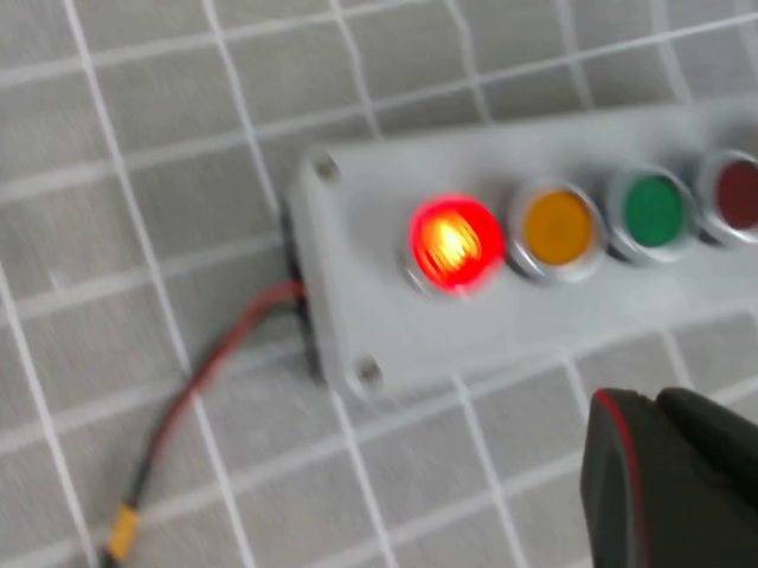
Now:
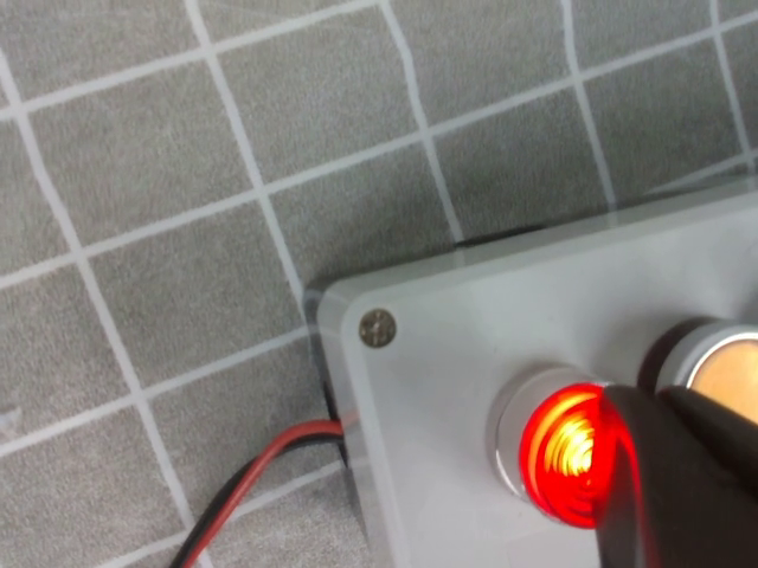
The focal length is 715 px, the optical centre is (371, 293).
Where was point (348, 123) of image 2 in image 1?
[315, 93]
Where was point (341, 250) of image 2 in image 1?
hidden
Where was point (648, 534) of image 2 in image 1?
on the gripper
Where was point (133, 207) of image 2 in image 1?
[160, 136]
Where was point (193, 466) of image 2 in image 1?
[192, 328]
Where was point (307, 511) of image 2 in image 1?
[277, 375]
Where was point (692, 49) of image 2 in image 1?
[550, 66]
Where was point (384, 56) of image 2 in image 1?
[340, 51]
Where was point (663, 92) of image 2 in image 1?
[531, 93]
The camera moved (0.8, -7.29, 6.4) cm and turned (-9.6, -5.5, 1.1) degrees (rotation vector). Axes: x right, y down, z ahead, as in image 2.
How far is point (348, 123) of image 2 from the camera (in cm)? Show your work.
Match in image 1: (315, 93)
Lens distortion: small
With the camera's turn undone = (315, 93) rotated by (9.6, 5.5, -1.1) degrees = (377, -42)
Disparity in y = -42 - 123 = -165 px
Pixels from centre = -42 - 293 = -335 px
Depth = (focal length * move down - pixels from centre * move ahead) / disparity = (715 * (-7.29) - (-335) * 6.4) / (-165) = (-5212.35 - (-2144)) / (-165) = -3068.35 / (-165) = 18.6 cm
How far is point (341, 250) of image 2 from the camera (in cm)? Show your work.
Match in image 1: hidden, so can't triangulate
Depth ~ 18.7 cm
